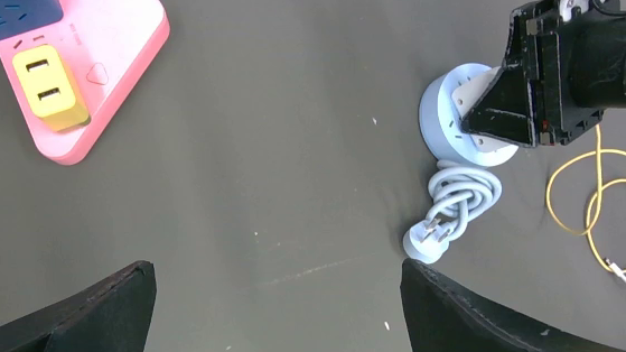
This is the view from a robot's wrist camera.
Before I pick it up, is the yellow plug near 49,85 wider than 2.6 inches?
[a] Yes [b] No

b

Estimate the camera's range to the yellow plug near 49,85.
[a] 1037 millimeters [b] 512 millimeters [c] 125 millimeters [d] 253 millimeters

d

